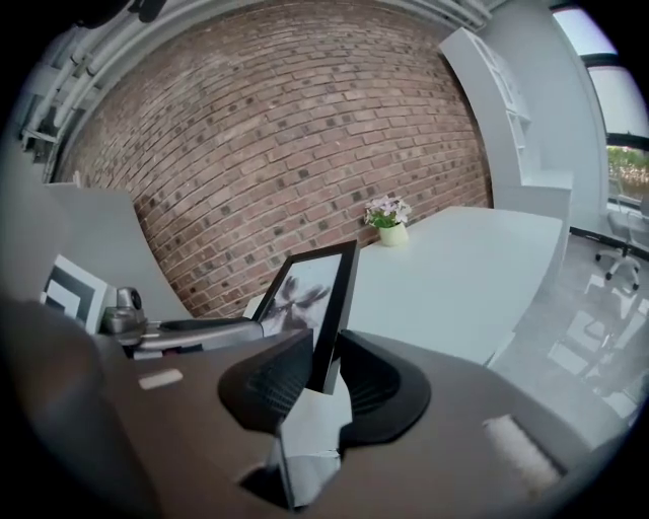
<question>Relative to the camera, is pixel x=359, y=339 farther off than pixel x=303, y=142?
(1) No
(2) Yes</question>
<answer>1</answer>
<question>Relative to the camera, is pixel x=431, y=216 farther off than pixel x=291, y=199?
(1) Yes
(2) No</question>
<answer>1</answer>
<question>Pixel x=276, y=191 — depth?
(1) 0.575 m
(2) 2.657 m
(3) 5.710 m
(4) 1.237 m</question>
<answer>1</answer>
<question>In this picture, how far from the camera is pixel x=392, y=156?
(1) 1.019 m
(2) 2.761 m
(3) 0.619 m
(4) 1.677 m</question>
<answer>3</answer>
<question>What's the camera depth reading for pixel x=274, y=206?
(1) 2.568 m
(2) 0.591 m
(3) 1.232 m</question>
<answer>2</answer>
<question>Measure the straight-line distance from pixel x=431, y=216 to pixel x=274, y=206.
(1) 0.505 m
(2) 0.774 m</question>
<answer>2</answer>
